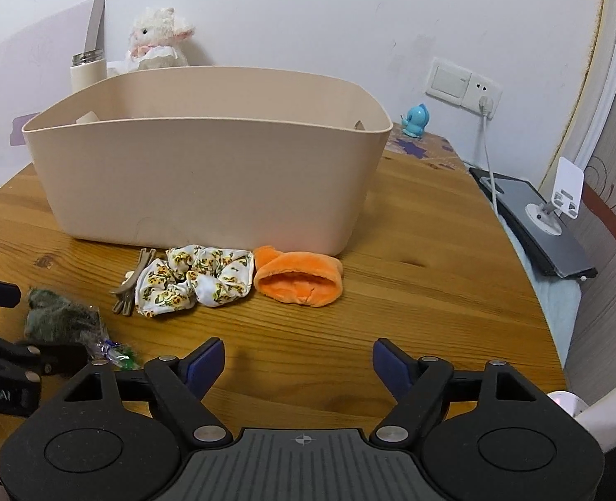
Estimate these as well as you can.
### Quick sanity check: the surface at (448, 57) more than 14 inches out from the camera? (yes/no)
yes

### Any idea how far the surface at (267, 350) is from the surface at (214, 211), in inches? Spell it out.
four inches

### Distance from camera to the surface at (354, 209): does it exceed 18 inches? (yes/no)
no

